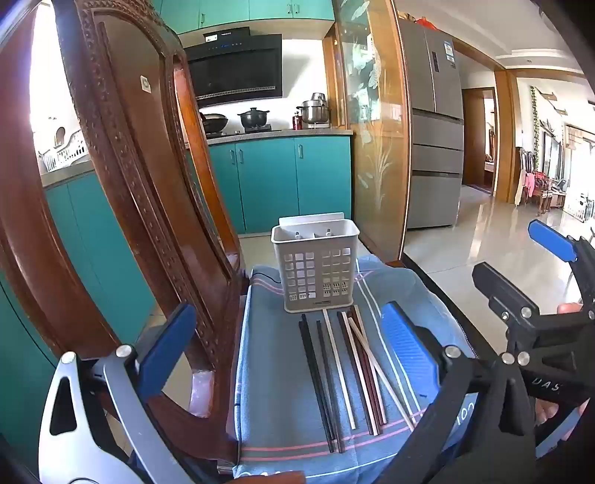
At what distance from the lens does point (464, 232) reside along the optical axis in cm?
162.7

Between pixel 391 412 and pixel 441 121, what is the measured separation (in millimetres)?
1927

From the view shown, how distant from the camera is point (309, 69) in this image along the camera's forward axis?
1.684m

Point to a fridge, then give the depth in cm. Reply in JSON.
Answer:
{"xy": [434, 130], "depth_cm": 134.9}

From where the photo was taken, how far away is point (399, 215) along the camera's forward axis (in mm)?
1061

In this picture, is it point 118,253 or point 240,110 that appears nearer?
point 118,253

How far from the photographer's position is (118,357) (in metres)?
0.058

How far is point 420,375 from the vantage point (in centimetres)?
6.7

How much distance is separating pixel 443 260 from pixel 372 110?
1.063 meters

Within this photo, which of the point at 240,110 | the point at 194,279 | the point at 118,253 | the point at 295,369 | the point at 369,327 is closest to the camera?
the point at 194,279

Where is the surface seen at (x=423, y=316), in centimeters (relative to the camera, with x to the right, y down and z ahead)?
(25.1, 14.2, 35.5)

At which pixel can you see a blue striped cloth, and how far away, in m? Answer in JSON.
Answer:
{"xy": [275, 376], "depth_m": 0.292}

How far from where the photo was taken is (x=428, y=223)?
5.498 ft

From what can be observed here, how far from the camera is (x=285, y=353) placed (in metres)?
0.335

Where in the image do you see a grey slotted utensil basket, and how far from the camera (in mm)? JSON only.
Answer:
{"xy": [316, 264], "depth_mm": 381}

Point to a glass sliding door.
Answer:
[372,130]

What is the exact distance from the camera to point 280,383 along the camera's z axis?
281 millimetres

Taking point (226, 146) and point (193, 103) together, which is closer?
point (193, 103)

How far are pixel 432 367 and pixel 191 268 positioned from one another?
243 mm

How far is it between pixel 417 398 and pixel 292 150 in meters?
1.557

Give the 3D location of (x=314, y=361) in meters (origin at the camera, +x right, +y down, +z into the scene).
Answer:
(0.040, 0.187, 0.316)
